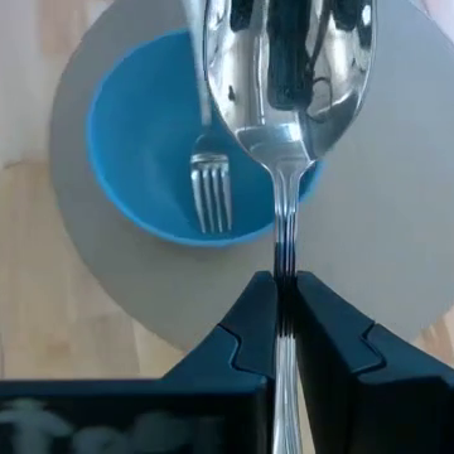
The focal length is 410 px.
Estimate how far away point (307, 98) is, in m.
0.09
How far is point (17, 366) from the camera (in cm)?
27.7
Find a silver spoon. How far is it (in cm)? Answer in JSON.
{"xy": [289, 48], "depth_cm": 8.9}
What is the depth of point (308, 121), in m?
0.10
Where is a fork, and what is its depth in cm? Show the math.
Location: (208, 163)
Edge pixels: (193, 194), (230, 191)
Apparent size = sqrt((230 - 193)^2 + (194 - 191)^2) = 37 px
Physical size: about 2.7 cm
Depth = focal length * physical size / apparent size = 410 * 2.7 / 37 = 29.9 cm
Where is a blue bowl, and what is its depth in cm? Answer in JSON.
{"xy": [144, 120], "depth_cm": 29.2}
